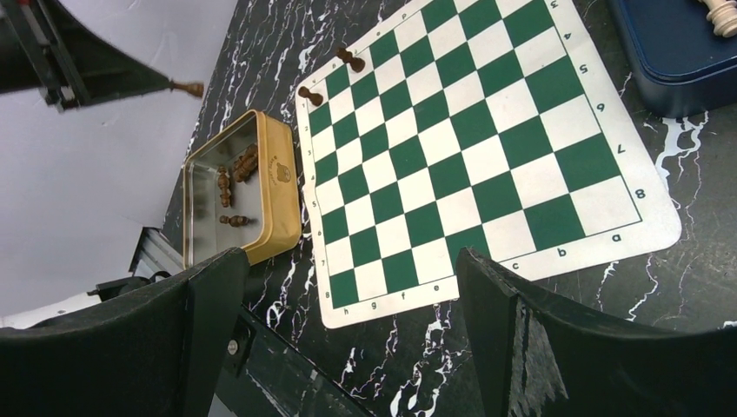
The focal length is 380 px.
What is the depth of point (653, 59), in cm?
27.5
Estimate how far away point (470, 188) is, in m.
0.344
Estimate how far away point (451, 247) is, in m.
0.345
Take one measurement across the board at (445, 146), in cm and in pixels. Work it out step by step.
Actual size ≈ 33.8 cm
Endpoints: (305, 180), (623, 104)
Apparent size = √((623 − 305)² + (180 − 104)²) = 327 px
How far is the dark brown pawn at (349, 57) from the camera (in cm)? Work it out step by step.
Actual size ≈ 3.8 cm
Endpoints: (338, 48), (362, 68)
Apparent size = √((362 − 338)² + (68 − 48)²) = 31 px
Distance from the camera = focal length × actual size / apparent size = 380 × 3.8 / 31 = 46.6 cm
